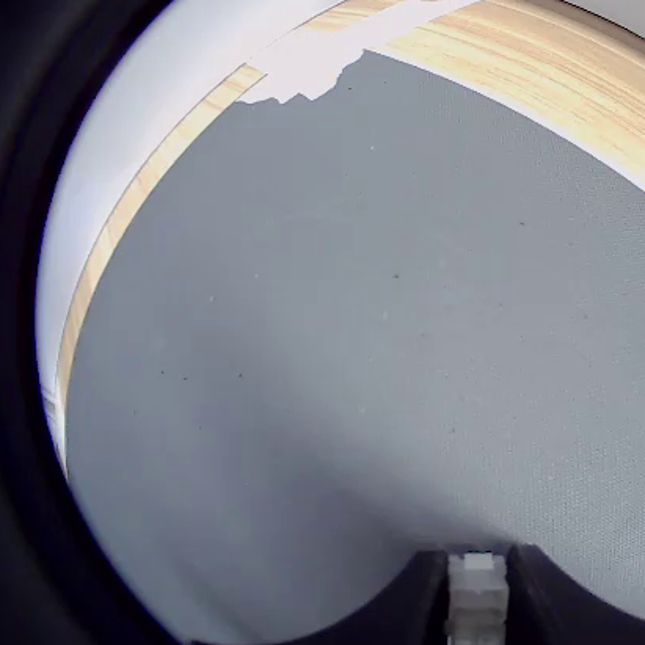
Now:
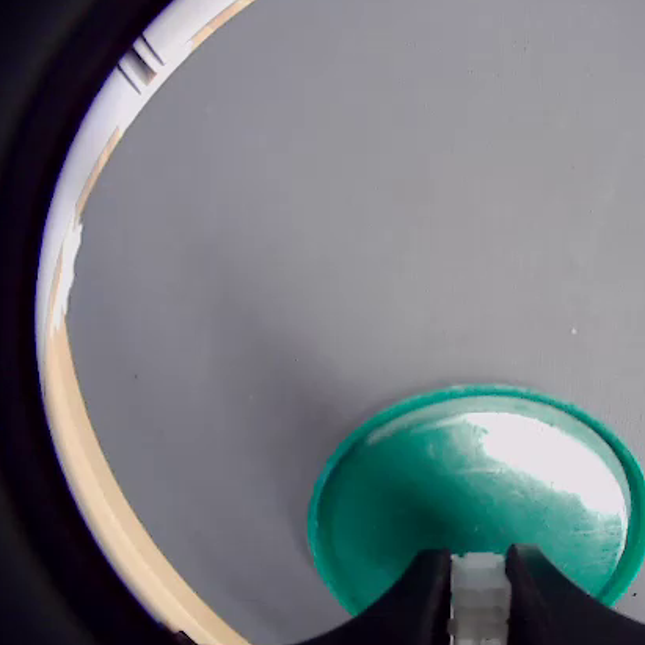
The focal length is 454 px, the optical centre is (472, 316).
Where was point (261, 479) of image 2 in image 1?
out of view
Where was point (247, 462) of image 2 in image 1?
out of view
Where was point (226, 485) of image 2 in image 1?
out of view
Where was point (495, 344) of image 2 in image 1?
out of view
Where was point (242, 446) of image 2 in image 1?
out of view
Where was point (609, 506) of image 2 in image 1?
out of view
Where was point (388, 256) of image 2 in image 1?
out of view
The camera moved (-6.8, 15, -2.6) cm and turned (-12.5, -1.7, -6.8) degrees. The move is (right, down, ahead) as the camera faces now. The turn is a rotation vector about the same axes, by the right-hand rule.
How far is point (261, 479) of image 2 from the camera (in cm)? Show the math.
In image 1: out of view, so can't triangulate
Depth by eye: about 9.8 cm
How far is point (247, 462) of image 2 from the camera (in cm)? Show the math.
In image 1: out of view, so can't triangulate
Depth by eye: about 9.8 cm
